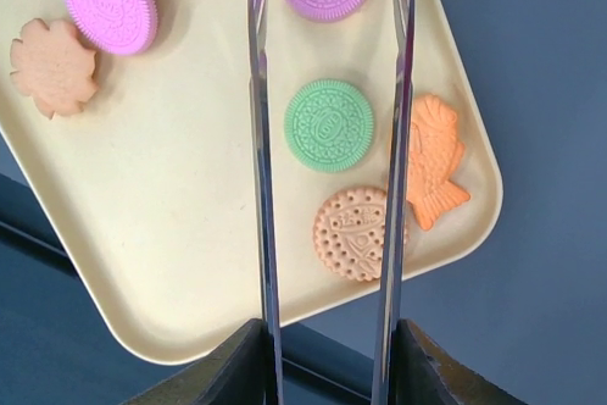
In this image, the closer of the pink cookie seen at (111, 3) and the orange cookie seen at (435, 151) to the gripper's fingertips is the orange cookie.
With the tan cookie seen at (54, 66) as the reference, the orange cookie seen at (435, 151) lies to the right in the picture.
The tan cookie seen at (54, 66) is the target; the vertical direction the orange cookie seen at (435, 151) needs to travel in the image is up.
